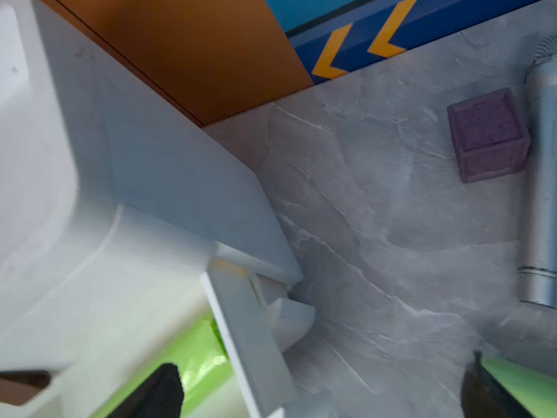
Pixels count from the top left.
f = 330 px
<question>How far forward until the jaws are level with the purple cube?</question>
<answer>22.0 cm</answer>
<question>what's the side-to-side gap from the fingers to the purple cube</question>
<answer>14.8 cm right</answer>
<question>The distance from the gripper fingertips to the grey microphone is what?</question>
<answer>27.5 cm</answer>
